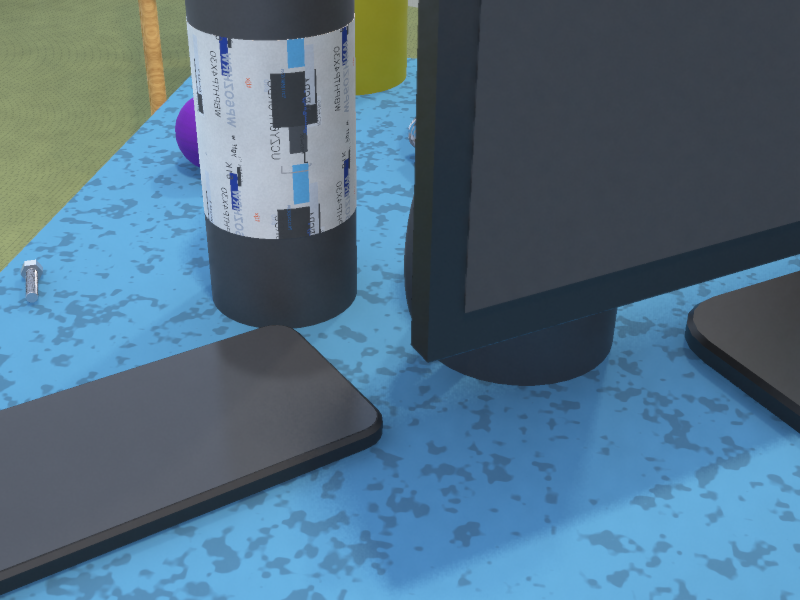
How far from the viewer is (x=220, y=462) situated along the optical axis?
0.33m

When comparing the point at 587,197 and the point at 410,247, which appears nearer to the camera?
the point at 587,197

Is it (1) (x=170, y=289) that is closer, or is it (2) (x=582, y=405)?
(2) (x=582, y=405)

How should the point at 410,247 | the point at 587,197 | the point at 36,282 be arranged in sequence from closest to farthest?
the point at 587,197
the point at 410,247
the point at 36,282

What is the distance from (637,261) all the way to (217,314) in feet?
0.69

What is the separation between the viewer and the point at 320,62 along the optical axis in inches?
14.27

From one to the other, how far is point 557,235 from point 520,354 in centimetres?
14.0

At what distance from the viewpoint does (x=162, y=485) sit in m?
0.32

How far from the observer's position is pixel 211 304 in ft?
1.40

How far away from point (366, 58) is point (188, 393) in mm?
320

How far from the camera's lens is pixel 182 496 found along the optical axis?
1.039 feet

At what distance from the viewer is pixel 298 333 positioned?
0.40m

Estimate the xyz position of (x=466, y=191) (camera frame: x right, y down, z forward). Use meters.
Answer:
(0.014, -0.023, 0.221)

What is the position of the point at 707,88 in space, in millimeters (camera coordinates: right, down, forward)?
(70, -48, 239)

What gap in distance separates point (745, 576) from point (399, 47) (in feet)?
1.38

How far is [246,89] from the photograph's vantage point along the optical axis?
0.36 meters

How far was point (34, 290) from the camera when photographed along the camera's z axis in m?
0.42

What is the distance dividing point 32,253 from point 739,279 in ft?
1.01

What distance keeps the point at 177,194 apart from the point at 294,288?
0.14m

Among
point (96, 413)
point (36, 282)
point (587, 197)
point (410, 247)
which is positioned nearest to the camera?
point (587, 197)

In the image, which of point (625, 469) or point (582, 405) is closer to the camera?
point (625, 469)

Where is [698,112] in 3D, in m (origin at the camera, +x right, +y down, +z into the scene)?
(0.068, -0.043, 0.241)

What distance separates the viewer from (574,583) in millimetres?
300
